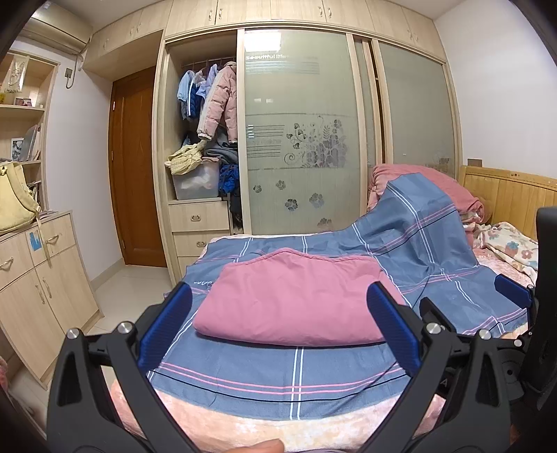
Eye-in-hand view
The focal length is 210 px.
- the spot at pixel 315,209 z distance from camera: 133.5 centimeters
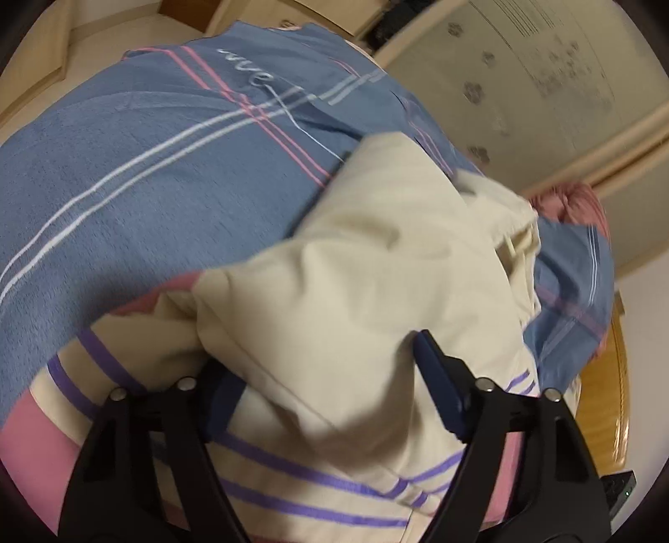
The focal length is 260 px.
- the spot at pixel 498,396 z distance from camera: 6.3 centimeters
